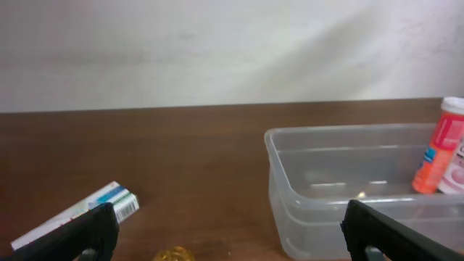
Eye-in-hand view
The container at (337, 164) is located 28.5 cm from the end effector's fingertips.
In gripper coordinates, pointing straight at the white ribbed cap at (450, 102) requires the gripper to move down.
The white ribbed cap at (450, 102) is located 34.5 cm from the end effector's fingertips.
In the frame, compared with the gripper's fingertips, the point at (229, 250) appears lower.
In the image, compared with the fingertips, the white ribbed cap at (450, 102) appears higher.
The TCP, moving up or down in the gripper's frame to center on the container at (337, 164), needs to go 11.9 cm down.
